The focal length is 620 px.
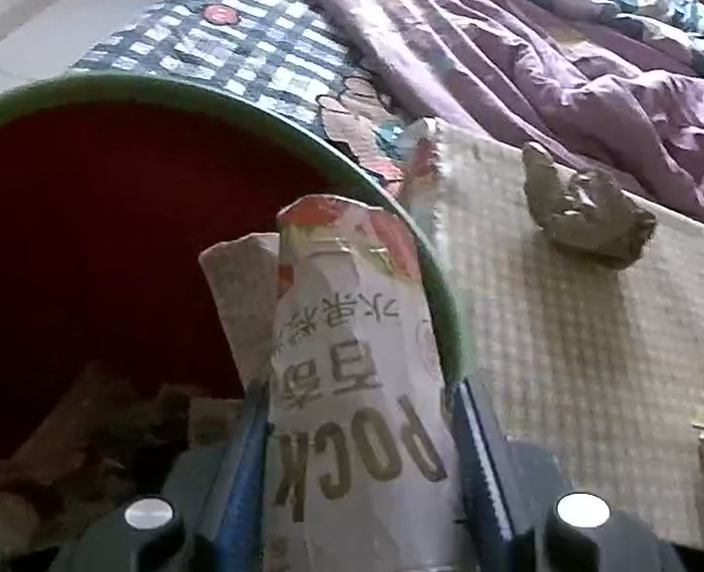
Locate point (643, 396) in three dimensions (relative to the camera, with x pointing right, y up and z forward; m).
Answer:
(0.163, -0.065, 0.317)

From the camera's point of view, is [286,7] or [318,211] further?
[286,7]

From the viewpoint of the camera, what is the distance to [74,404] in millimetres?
357

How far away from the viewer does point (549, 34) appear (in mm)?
1388

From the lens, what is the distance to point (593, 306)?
1.159ft

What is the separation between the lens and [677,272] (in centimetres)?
40.6

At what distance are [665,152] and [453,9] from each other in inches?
24.38

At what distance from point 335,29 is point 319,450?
48.43 inches

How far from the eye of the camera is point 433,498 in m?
0.09

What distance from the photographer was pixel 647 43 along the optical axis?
1.45 metres

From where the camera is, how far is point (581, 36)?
1.43 meters

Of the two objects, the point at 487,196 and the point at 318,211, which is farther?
the point at 487,196

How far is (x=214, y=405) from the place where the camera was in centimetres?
35.4

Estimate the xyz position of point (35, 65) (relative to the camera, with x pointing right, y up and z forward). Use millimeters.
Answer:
(-949, 637, 1582)

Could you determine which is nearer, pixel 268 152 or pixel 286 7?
pixel 268 152

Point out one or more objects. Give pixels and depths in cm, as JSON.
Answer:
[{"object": "white Pocky wrapper", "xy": [353, 394], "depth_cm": 10.2}, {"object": "purple quilt", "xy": [574, 63], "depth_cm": 133.5}]

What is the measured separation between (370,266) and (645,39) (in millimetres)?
1681

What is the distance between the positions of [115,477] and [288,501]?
282 mm
